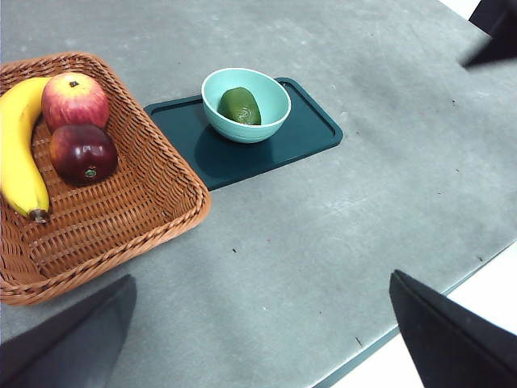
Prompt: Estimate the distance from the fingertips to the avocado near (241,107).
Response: 39.1 centimetres

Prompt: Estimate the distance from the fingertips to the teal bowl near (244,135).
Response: 35.8 centimetres

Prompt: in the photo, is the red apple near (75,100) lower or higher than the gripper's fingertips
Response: higher

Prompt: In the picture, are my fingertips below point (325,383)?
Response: no

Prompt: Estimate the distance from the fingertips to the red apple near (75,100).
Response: 35.8 centimetres

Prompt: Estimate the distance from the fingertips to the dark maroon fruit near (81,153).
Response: 31.2 centimetres

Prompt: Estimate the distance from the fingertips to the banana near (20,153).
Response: 35.1 centimetres

